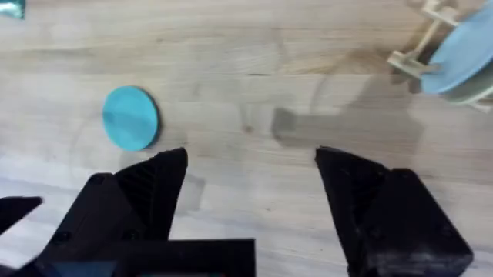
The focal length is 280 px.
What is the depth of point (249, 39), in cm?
41.7
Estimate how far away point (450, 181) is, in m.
0.36
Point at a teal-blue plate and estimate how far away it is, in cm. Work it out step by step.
Position in the image: (132, 118)
Opposite edges: (131, 86), (131, 150)
Apparent size = 150 - 86 = 64 px
True size ≈ 11.2 cm
Depth = focal length · true size / apparent size = 280 · 11.2 / 64 = 49.0 cm
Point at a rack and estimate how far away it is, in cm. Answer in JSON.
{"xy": [416, 61], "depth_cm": 34.6}
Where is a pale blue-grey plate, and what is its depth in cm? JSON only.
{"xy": [462, 52], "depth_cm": 28.5}
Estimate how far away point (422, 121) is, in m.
0.36
